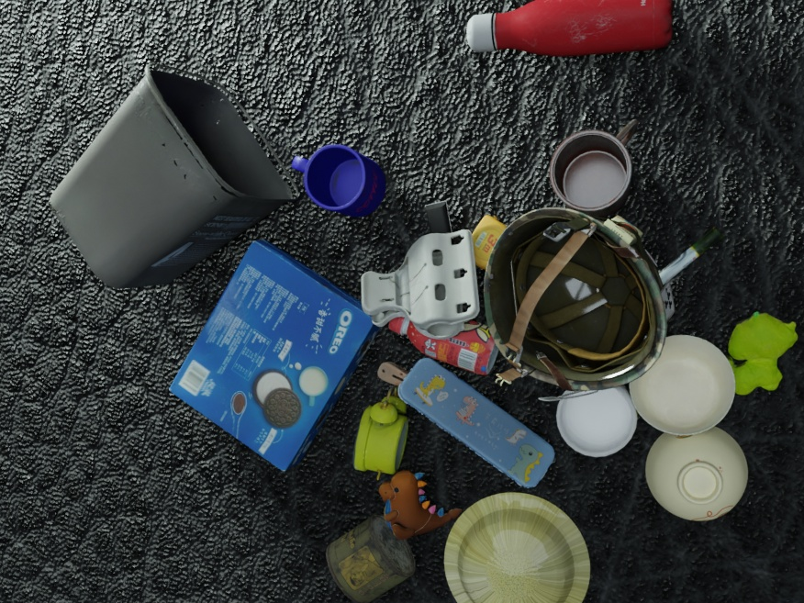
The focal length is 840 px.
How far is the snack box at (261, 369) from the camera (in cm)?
110.0
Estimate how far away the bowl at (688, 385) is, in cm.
97.3
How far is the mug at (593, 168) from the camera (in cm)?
97.3
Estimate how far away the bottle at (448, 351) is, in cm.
104.5
